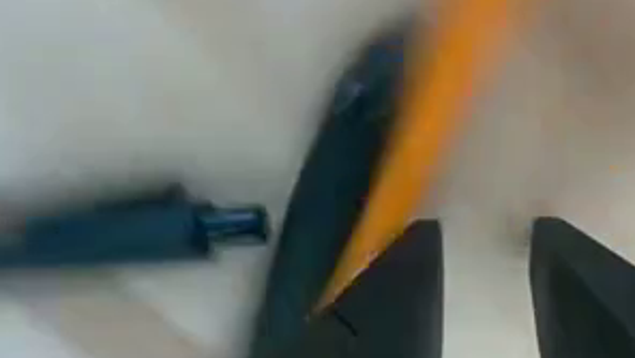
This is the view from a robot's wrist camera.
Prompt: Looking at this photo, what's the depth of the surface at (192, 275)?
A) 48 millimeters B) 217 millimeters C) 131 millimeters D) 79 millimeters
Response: C

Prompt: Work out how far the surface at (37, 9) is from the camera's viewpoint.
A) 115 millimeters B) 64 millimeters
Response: A

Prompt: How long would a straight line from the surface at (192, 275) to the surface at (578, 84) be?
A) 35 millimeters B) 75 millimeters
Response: B

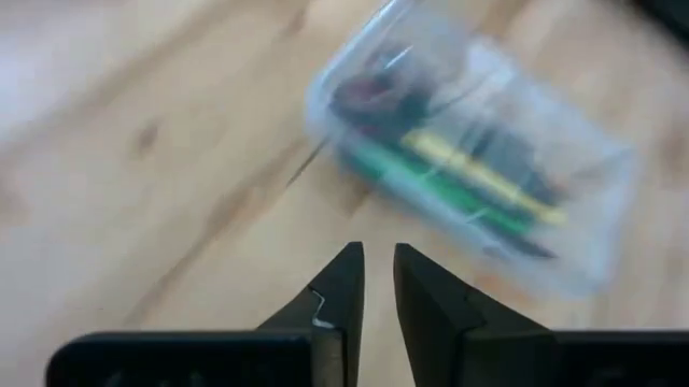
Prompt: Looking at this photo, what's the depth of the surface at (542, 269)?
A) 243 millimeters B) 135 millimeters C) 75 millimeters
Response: A

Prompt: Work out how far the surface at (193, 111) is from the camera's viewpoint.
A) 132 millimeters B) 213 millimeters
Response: B

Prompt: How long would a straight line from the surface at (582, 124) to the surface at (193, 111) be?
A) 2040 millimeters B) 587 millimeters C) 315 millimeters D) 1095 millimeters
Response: C

